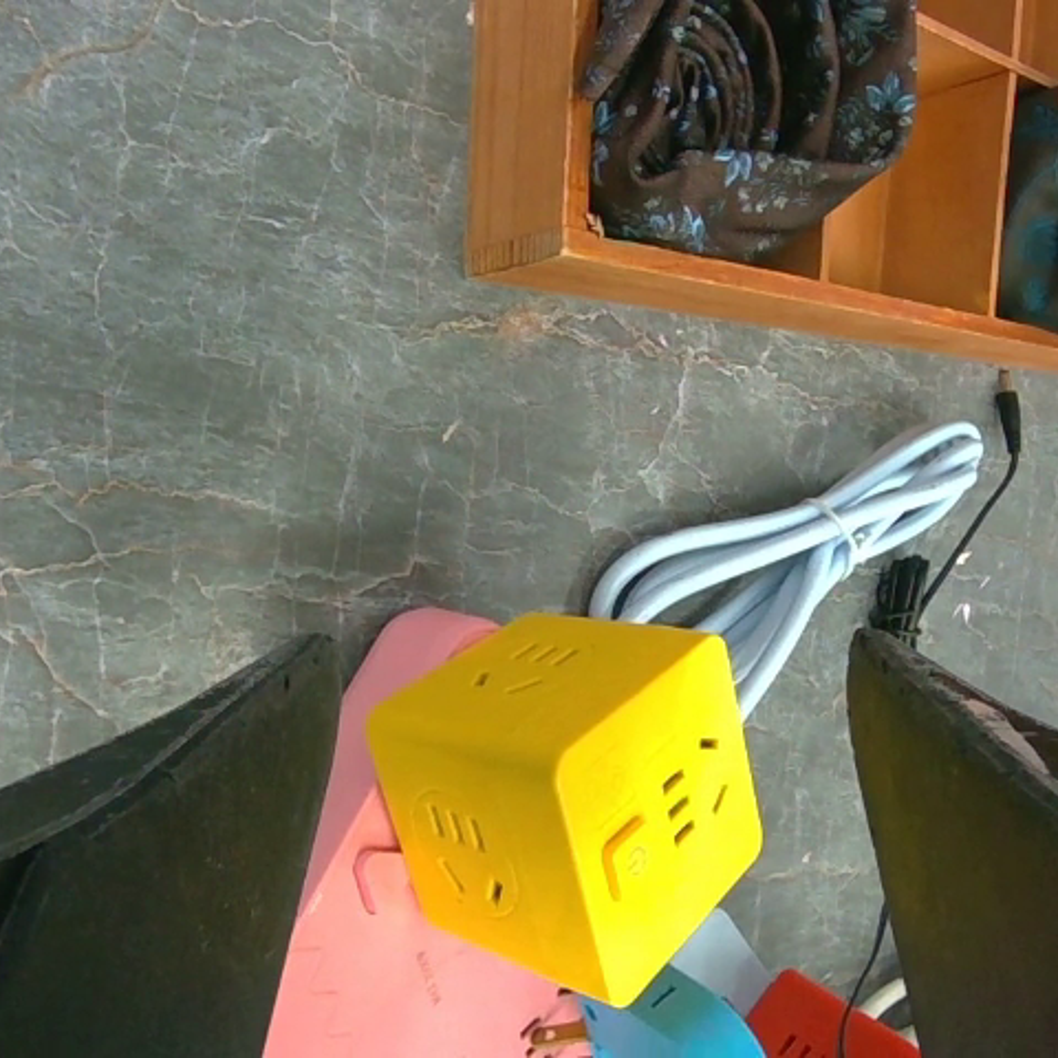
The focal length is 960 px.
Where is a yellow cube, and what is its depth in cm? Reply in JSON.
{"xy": [556, 750], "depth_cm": 17.6}
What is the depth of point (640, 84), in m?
0.21
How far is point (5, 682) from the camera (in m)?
0.20
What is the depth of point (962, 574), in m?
0.41
